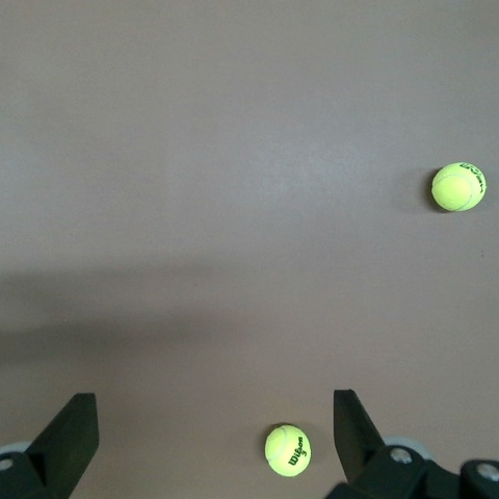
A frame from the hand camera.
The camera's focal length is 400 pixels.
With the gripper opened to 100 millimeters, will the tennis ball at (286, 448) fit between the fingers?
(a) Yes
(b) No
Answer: (a) Yes
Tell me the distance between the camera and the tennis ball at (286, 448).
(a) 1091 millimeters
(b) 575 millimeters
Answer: (b) 575 millimeters
